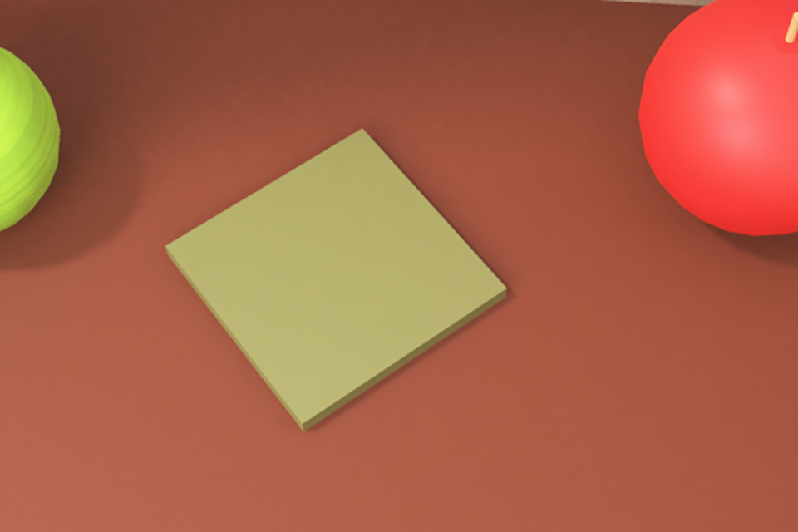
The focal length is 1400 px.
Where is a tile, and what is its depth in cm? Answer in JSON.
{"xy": [334, 277], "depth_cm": 44.2}
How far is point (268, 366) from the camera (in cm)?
42.7
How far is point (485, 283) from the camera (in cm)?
44.1
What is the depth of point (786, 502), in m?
0.41
